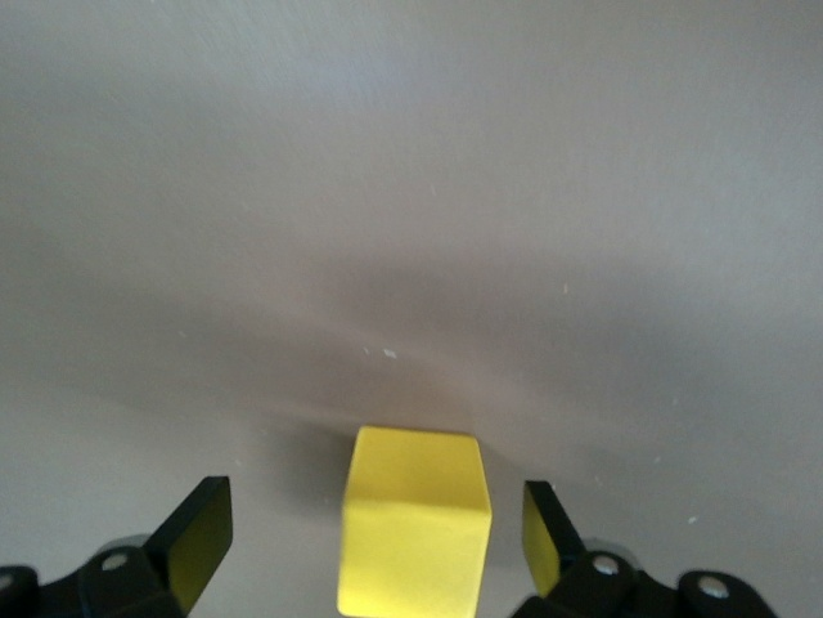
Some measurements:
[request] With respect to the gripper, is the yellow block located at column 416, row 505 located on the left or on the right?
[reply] Right.
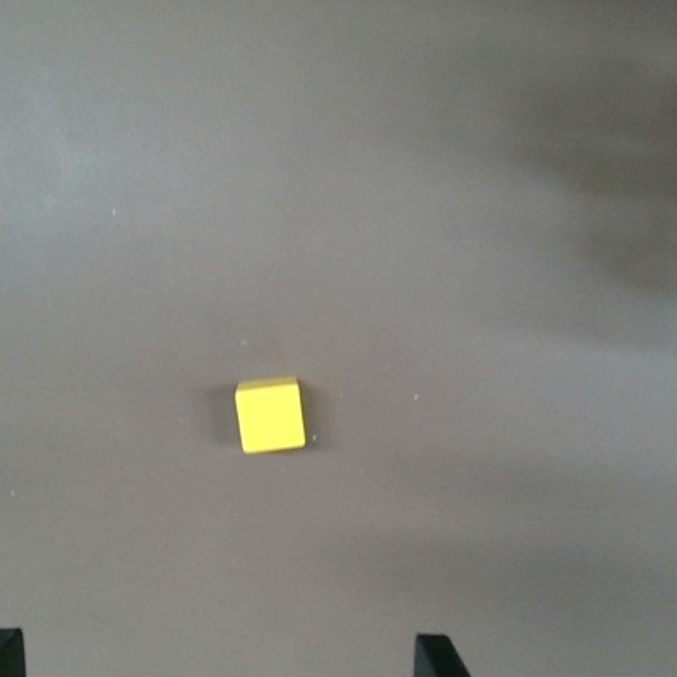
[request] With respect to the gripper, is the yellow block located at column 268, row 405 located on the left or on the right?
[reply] Right.
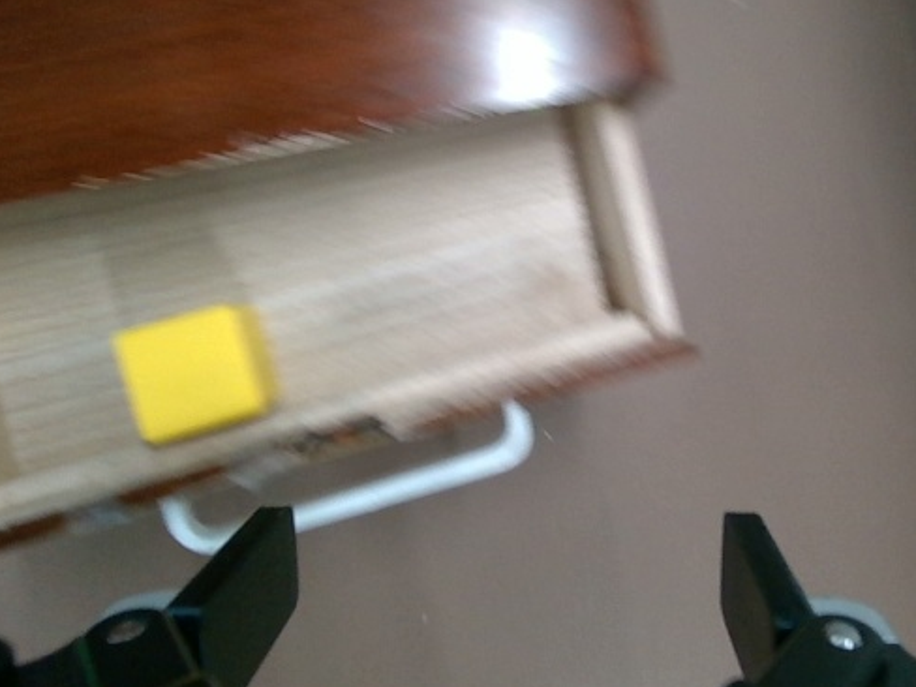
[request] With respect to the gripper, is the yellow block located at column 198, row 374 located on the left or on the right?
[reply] Left.
